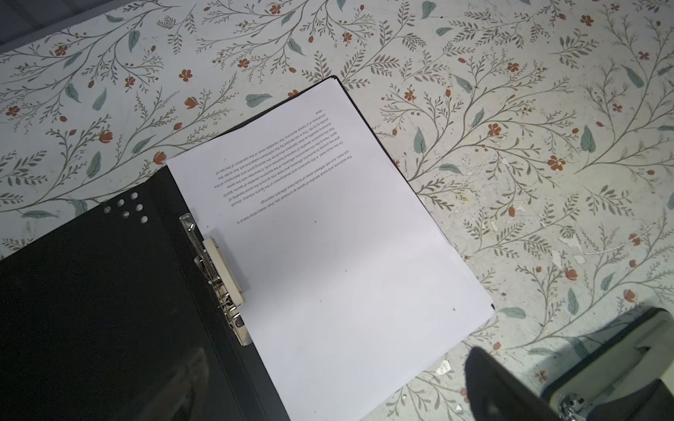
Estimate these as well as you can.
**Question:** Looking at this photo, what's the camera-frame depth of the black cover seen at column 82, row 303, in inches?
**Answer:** It's 10.3 inches away.

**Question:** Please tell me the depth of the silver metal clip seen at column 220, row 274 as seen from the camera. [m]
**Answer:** Its depth is about 0.246 meters.

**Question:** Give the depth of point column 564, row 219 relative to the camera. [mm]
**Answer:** Estimated at 286 millimeters.

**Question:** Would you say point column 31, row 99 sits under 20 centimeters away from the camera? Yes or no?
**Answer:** No.

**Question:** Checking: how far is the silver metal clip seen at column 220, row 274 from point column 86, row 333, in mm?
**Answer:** The distance is about 149 millimeters.

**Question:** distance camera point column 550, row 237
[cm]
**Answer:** That's 28.1 centimeters.

